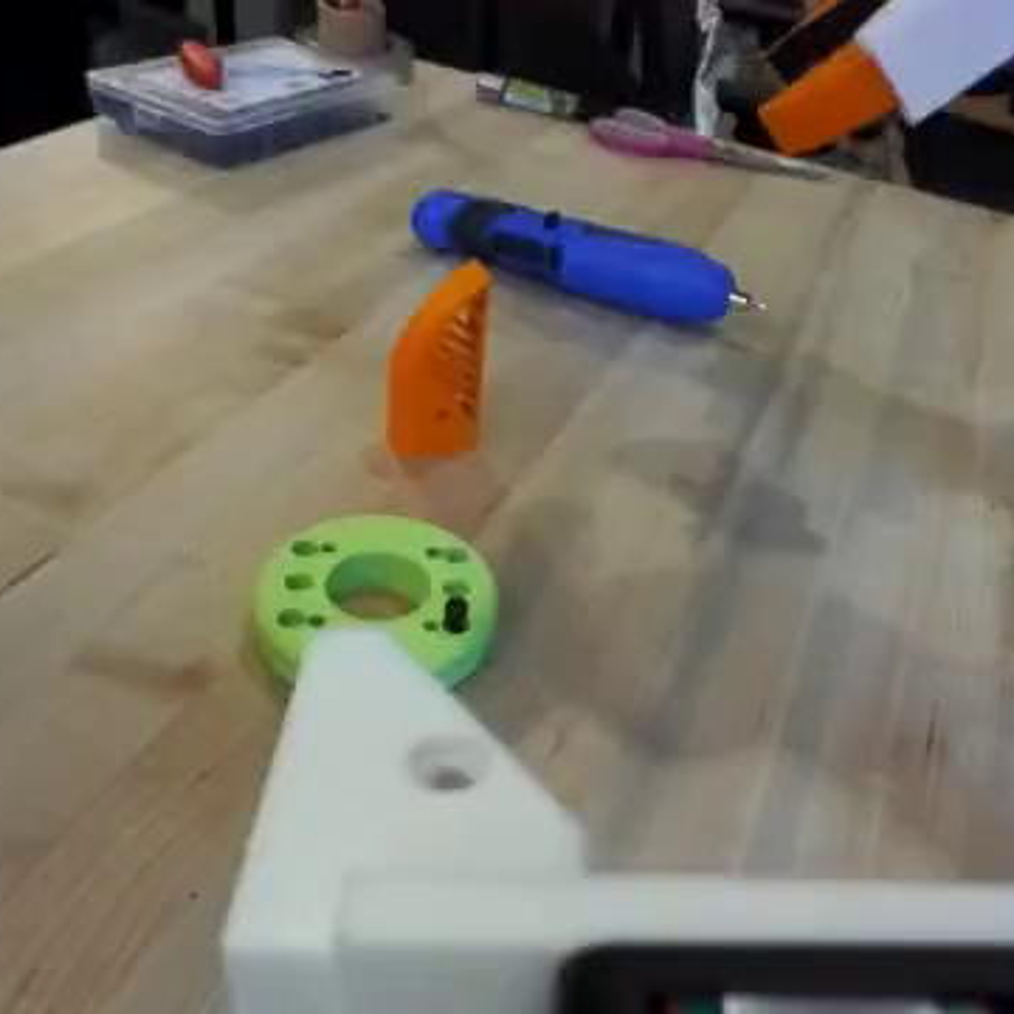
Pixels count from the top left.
**Question:** Can you tell whether the screwdriver is broader than 2.2 centimeters?
Options: Yes | No
**Answer:** Yes

**Question:** How long is the screwdriver, measured along its longest visible side?
Options: 22.6 centimeters | 32.5 centimeters
**Answer:** 22.6 centimeters

